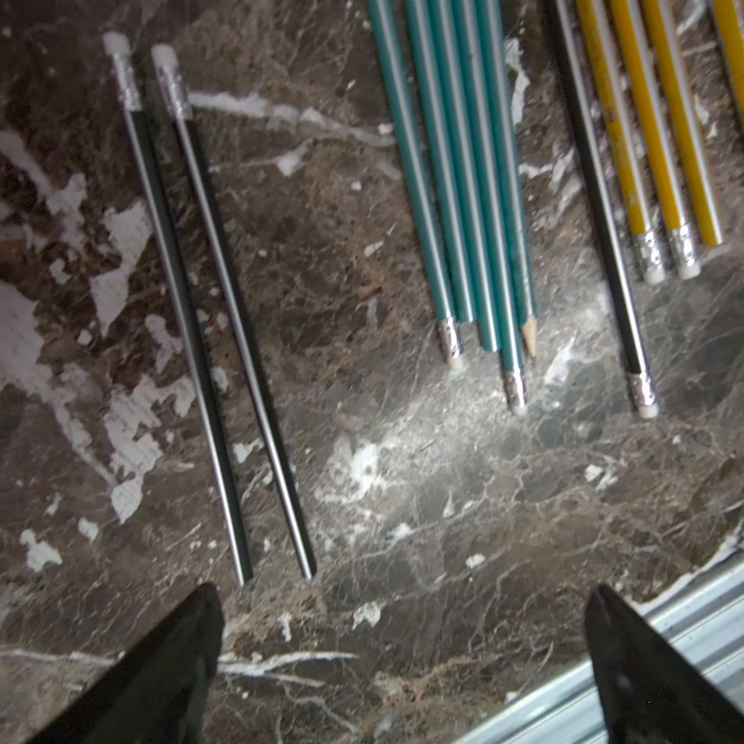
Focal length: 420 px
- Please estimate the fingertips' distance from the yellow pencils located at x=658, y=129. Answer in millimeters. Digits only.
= 166
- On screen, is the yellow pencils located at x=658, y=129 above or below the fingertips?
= above
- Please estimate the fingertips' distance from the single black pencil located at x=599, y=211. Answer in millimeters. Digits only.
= 139
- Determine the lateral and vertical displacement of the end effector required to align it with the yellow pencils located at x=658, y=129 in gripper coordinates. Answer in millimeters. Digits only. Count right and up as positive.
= [90, 93]
